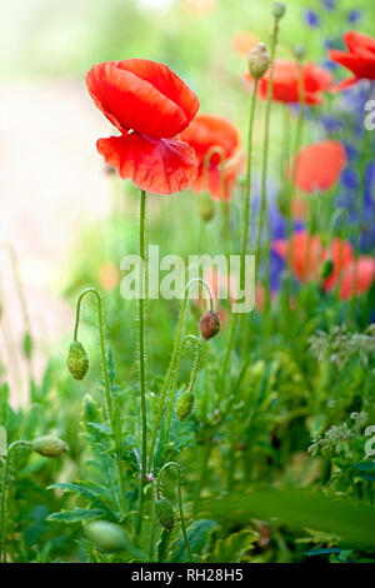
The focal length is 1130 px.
Going straight from pixel (155,170) to the red petal at (143,96) covers 2.0 in.
The z-distance from the camera to the red poppy flower at (145,123) is 28.0 in.
The hairy stem at (106,380) sits 29.8 in from the camera.
Seen from the camera, the green leaf at (88,494) lies at a depth of 31.4 in.
